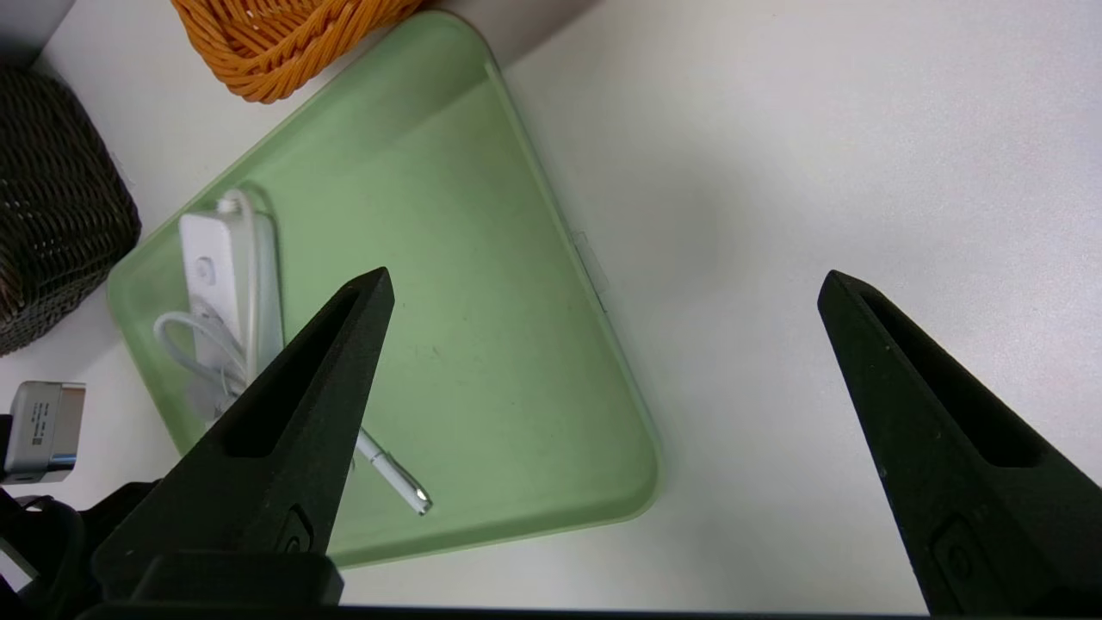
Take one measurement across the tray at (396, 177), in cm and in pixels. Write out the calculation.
Actual size: about 27.5 cm
Edges: (317, 93), (512, 537)
Apparent size = sqrt((512 - 317)^2 + (537 - 93)^2) = 485 px
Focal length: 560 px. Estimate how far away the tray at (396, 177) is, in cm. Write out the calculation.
Distance from the camera = focal length * actual size / apparent size = 560 * 27.5 / 485 = 31.8 cm
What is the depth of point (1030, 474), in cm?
6.8
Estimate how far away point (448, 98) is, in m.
0.280
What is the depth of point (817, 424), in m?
0.244
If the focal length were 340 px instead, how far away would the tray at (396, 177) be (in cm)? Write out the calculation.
Distance from the camera = focal length * actual size / apparent size = 340 * 27.5 / 485 = 19.3 cm
